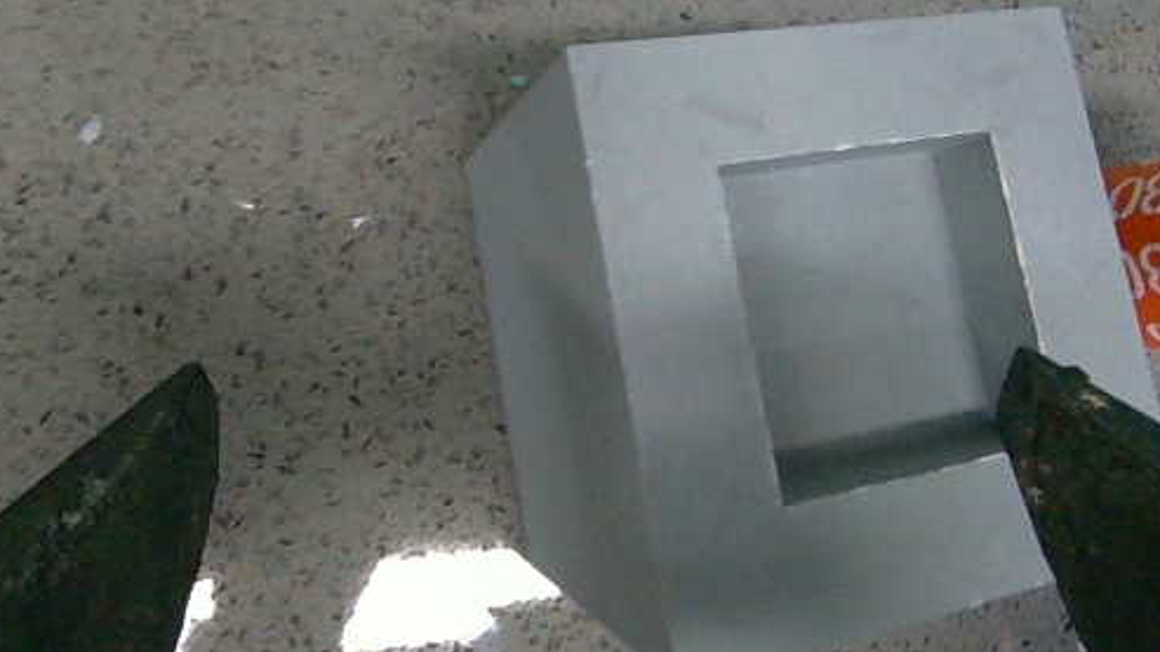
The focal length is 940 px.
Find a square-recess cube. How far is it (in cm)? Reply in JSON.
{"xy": [775, 253], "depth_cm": 15.3}
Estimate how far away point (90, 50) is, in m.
0.195
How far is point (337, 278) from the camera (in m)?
0.199
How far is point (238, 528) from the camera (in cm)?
18.7
